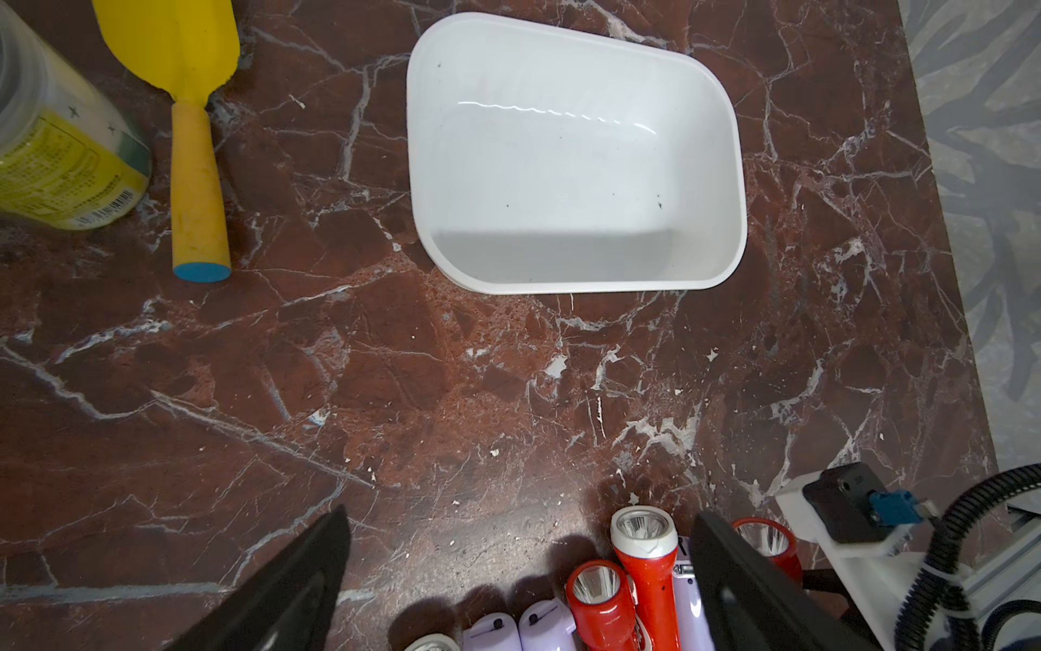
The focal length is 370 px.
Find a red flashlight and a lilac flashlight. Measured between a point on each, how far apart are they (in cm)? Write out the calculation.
Red flashlight: at (602, 604), depth ~ 24.7 cm
Lilac flashlight: at (547, 622), depth ~ 25.1 cm
Difference in the image plane ~ 4.0 cm
Depth difference = 25.1 - 24.7 = 0.4 cm
Total distance = sqrt(difference in the image plane**2 + depth difference**2) = sqrt(4.0**2 + 0.4**2) = 4.0 cm
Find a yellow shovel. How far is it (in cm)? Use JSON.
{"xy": [171, 39], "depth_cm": 22.1}
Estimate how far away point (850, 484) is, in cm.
20.4
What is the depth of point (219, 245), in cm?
20.9
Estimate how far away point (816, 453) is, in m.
0.371
